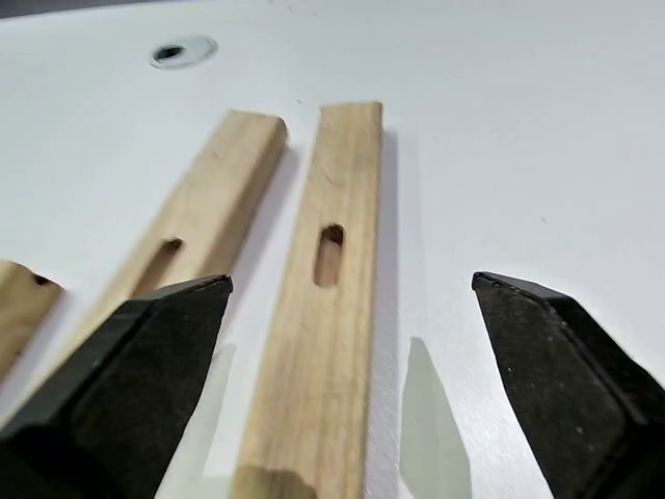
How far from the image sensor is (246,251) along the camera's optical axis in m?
0.17

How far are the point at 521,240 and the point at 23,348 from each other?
23.7 centimetres

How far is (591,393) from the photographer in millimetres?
55

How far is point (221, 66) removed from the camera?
272mm

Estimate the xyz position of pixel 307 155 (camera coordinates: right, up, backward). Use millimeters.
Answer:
(-21, 70, -202)

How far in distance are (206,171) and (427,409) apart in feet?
0.49

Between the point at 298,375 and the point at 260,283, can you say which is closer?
the point at 298,375

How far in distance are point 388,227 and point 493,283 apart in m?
0.08

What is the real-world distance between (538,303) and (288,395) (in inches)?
3.05

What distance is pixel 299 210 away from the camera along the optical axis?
0.486 feet

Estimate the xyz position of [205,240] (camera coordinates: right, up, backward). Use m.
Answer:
(-0.059, 0.011, -0.139)

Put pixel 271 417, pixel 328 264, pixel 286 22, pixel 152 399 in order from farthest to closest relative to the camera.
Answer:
pixel 286 22
pixel 328 264
pixel 271 417
pixel 152 399

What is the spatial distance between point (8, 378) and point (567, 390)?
0.672 ft

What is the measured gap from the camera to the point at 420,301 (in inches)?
5.56

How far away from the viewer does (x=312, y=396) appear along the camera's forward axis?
0.336ft

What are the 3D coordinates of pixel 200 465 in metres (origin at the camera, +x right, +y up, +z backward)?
(-0.050, -0.071, -0.112)

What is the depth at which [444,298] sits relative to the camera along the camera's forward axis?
14.1 centimetres

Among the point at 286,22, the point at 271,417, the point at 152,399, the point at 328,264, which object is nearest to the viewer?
the point at 152,399

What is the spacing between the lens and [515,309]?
3.02 inches

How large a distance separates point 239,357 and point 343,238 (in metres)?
0.07

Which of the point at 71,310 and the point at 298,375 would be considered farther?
the point at 71,310

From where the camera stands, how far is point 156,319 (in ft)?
0.21

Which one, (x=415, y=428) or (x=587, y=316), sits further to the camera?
(x=415, y=428)
